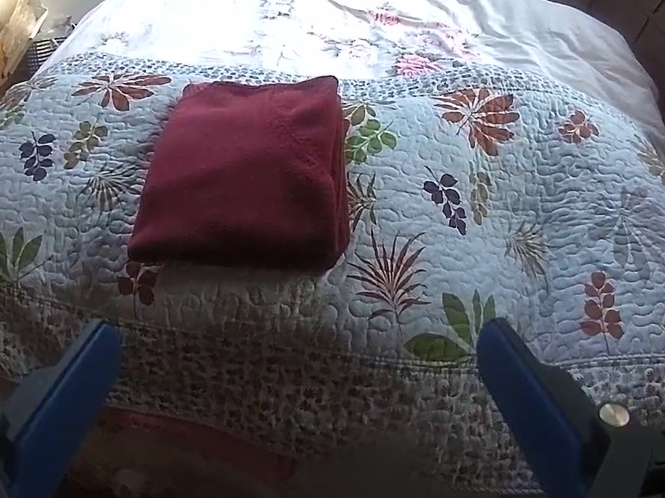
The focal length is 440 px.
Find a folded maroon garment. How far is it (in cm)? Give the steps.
Location: (244, 172)
Edge pixels: (142, 188), (347, 178)
Span in the image = √((347 - 142)² + (188 - 178)²) = 205 px
True span ≈ 23.7 cm
Depth = focal length · true span / span in the image = 440 · 23.7 / 205 = 50.9 cm
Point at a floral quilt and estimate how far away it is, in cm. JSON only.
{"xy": [511, 193], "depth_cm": 60.9}
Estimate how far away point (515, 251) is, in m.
0.562
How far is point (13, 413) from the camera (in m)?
0.075
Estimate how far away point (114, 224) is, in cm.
53.6
